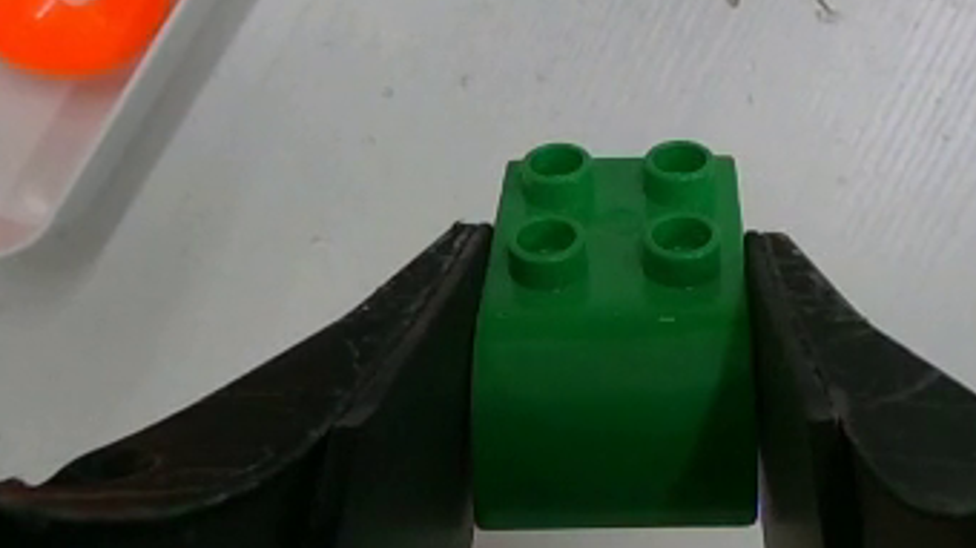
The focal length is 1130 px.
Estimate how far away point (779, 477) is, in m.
0.099
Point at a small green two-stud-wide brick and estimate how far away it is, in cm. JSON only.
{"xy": [610, 351], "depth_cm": 12.4}
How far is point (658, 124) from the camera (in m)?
0.316
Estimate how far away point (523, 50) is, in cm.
30.7
